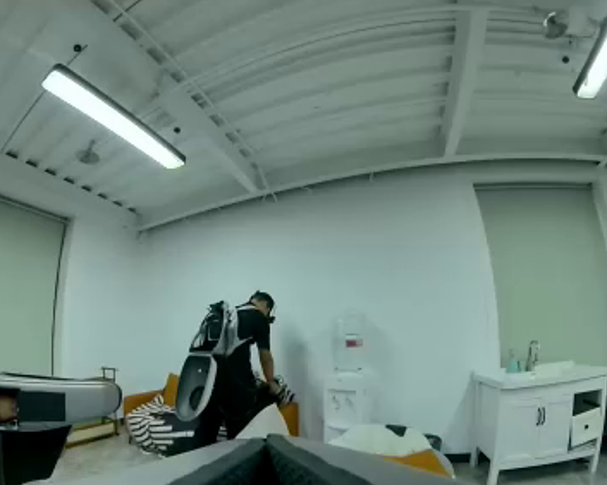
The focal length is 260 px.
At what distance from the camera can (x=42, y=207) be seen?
2029 mm

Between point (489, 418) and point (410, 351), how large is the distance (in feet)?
2.670

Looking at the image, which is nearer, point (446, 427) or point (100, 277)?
point (446, 427)

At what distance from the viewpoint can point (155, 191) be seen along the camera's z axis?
2.824m

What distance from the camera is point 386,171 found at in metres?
2.665

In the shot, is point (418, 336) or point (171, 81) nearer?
point (171, 81)

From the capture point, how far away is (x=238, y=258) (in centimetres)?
276.2

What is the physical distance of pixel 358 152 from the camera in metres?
2.581

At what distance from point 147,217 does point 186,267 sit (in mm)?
991

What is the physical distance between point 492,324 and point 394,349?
878 mm

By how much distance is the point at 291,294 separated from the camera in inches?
96.78

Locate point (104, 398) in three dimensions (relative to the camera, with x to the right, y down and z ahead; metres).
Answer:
(-0.138, 0.102, 0.126)

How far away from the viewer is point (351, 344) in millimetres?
1870

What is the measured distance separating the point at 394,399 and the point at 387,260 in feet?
4.001

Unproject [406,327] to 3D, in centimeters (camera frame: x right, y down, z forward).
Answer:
(89.6, 69.2, 208.4)

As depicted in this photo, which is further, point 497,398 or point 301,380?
point 301,380

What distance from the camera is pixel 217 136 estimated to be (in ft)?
6.864

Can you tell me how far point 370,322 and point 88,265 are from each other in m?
3.097

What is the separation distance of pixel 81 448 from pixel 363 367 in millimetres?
2761

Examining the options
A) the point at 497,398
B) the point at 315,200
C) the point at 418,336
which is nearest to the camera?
the point at 497,398

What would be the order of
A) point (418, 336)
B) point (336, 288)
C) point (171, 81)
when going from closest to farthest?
point (171, 81), point (418, 336), point (336, 288)

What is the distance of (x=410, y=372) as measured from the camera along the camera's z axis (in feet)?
6.362

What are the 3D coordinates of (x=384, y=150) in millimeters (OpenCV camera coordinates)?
(773, -894, 2511)
